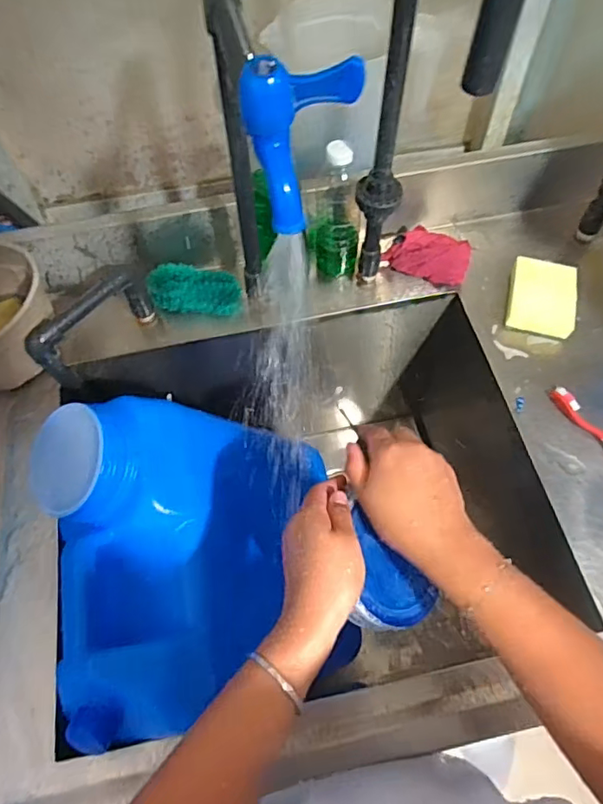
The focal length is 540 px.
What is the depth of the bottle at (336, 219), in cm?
66.5
